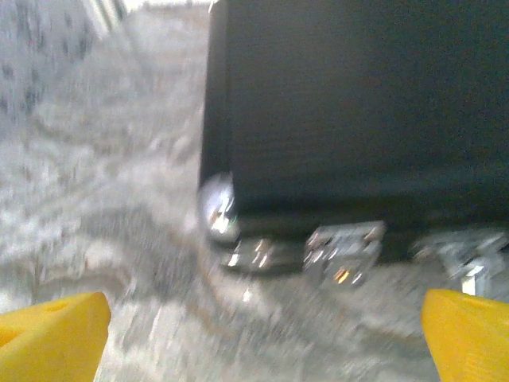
What forward advance puts the fingertips level with the flat black case @ <358, 103>? Reply in plain English.
Answer:
I'd say 6.6 centimetres.
Measure the sideways offset of the flat black case @ <358, 103> from the jaws. Reply in plain English.
Answer:
4.0 centimetres to the right to line up with the flat black case @ <358, 103>.
Homework: in the wrist camera image, how far above or below the gripper axis is the flat black case @ <358, 103>? Reply in plain English.
Answer:
A correction of 4.8 centimetres up.
